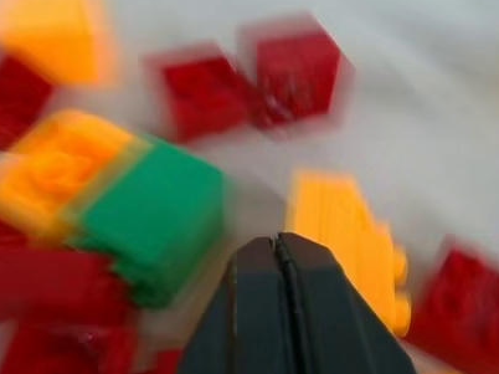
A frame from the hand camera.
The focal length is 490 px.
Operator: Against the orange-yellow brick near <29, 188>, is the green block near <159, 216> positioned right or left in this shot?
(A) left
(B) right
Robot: (B)
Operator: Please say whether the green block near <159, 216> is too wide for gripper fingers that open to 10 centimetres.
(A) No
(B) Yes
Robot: (A)
